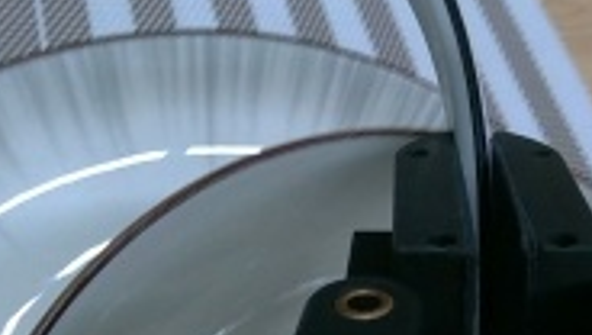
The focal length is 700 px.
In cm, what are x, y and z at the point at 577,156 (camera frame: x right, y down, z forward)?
(8.8, -0.3, 20.8)

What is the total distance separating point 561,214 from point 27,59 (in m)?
0.117

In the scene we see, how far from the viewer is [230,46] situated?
0.540 ft

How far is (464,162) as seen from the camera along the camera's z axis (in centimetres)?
10.0

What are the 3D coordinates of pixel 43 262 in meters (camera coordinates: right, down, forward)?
(-0.052, 0.020, 0.157)

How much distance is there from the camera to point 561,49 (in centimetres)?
23.1

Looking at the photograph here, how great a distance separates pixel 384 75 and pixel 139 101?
2.22 inches

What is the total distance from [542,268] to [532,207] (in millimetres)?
11

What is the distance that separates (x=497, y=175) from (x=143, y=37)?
0.093 m

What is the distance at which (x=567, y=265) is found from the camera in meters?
0.074

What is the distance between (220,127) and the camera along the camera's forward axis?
17.1 cm

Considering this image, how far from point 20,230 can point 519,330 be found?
0.113 m

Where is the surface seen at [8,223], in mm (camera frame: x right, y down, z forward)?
(-58, 12, 155)

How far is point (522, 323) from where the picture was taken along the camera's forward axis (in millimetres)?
77

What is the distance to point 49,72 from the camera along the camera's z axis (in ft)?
0.512

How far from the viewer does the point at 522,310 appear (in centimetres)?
7.7

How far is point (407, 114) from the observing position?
169 millimetres
